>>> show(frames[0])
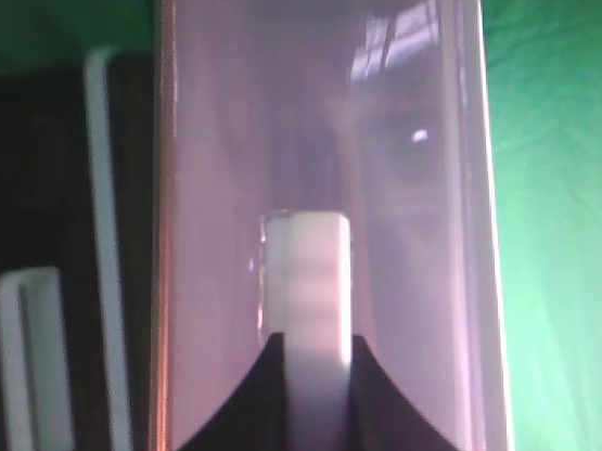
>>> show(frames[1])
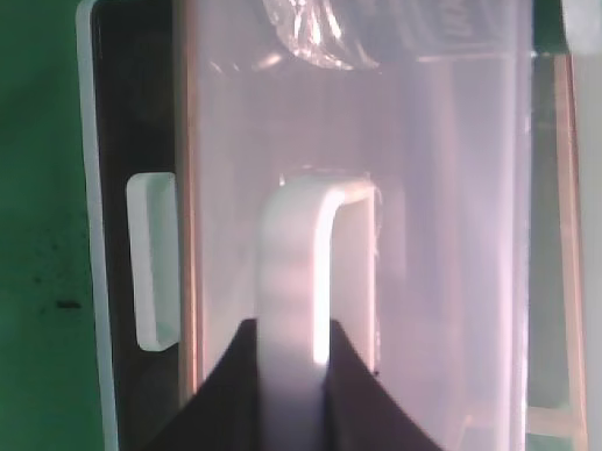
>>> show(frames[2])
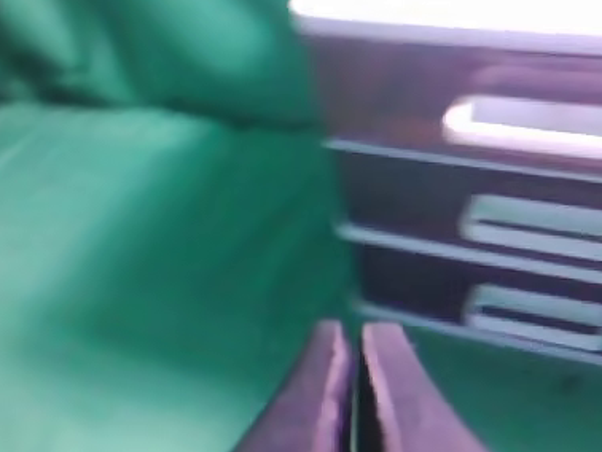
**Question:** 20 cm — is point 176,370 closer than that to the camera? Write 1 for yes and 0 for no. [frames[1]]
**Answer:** 0

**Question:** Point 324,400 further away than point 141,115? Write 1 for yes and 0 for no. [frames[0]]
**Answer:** 0

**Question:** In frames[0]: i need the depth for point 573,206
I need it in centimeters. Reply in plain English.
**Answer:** The camera sees point 573,206 at a depth of 42 cm.

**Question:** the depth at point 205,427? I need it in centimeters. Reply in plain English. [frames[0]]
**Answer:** The depth of point 205,427 is 8 cm.

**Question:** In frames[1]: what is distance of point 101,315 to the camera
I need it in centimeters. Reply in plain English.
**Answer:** Point 101,315 lies at roughly 35 cm from the camera.

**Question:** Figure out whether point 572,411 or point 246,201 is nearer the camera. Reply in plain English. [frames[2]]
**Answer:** Between point 572,411 and point 246,201, the nearer to the camera turns out to be point 572,411.

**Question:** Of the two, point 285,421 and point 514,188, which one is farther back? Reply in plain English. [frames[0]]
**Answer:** Of point 285,421 and point 514,188, the more distant from the viewpoint is point 514,188.

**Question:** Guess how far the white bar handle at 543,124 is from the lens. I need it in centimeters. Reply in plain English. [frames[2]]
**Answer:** The distance from the camera to the white bar handle at 543,124 is 44 cm.

